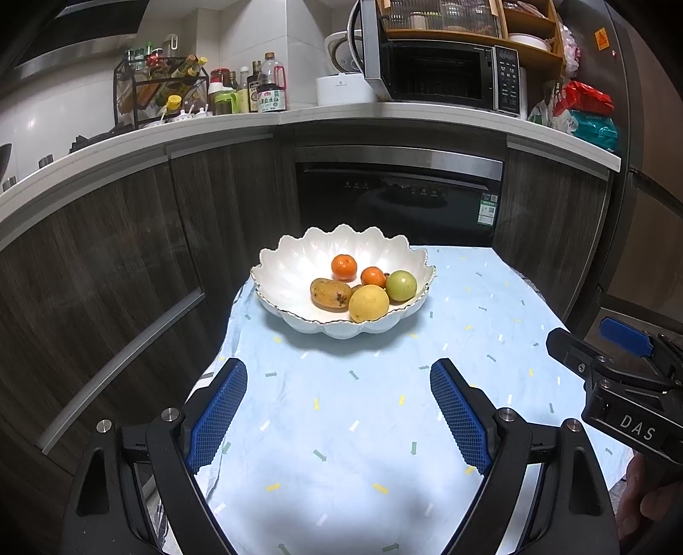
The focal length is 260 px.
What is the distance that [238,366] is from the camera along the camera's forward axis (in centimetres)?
10.3

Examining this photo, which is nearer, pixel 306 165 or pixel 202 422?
pixel 202 422

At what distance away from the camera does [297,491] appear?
0.618 feet

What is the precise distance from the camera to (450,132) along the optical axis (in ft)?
1.643

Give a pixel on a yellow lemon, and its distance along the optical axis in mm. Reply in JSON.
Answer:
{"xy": [369, 302], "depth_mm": 341}

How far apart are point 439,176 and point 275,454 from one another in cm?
65.6

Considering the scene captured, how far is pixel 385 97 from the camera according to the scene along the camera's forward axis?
0.614 m

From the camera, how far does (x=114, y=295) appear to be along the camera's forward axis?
0.363 m

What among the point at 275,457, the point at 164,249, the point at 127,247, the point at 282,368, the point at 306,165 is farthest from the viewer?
the point at 306,165

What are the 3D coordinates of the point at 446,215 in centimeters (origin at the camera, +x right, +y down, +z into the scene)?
(28.5, -19.8, 62.5)

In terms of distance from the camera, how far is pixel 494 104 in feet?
1.770

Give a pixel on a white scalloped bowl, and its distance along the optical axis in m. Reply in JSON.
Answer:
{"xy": [294, 274], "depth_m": 0.464}

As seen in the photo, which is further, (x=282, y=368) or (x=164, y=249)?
(x=164, y=249)

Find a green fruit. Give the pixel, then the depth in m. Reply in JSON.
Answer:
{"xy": [401, 285], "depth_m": 0.380}

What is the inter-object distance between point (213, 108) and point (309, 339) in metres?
0.859

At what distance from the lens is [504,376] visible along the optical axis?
11.01 inches

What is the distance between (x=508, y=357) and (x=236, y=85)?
1.137 meters

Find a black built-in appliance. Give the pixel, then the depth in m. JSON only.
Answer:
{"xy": [396, 200], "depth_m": 0.665}

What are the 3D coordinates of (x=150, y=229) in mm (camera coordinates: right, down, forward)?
(-370, -121, 411)

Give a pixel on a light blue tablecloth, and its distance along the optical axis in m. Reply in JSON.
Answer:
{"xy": [362, 427], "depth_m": 0.249}

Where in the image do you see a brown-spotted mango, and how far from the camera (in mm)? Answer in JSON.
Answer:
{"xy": [330, 293], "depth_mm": 383}

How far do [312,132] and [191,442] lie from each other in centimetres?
76.5

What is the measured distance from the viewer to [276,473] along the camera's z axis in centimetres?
20.3
